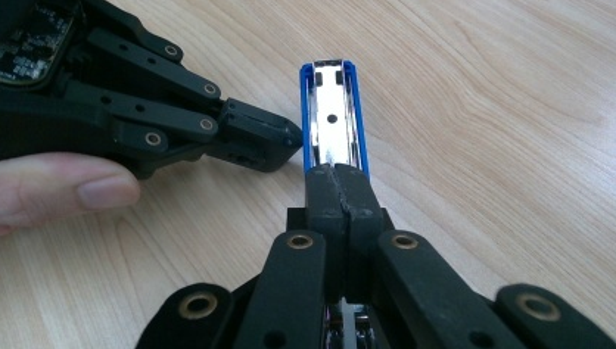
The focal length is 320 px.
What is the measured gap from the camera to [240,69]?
194mm

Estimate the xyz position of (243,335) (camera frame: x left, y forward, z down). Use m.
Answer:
(0.009, 0.047, 0.024)

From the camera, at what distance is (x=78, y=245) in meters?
0.154

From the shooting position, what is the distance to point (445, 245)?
0.144 metres

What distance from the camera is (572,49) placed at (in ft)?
0.613

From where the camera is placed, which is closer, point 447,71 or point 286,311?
point 286,311

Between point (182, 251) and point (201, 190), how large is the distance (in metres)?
0.031

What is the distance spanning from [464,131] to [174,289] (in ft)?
0.531

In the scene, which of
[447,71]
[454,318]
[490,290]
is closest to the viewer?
[454,318]

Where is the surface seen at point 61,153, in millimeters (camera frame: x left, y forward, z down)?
(75, 97, -6)

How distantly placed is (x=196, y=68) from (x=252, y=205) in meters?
0.099

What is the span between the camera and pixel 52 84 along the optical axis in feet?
0.306

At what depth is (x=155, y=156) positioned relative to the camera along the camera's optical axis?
0.347 feet

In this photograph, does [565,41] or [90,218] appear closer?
[90,218]

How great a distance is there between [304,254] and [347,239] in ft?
0.053

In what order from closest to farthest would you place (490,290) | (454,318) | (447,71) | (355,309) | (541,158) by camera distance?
1. (454,318)
2. (355,309)
3. (490,290)
4. (541,158)
5. (447,71)

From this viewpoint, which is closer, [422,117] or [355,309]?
[355,309]

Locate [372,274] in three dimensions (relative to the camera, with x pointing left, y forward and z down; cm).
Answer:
(-1.5, 7.6, 2.4)

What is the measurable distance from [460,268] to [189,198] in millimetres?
131

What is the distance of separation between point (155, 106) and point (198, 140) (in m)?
0.019

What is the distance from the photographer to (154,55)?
0.122 meters

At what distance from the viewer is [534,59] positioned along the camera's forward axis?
185 millimetres

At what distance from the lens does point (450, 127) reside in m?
0.169
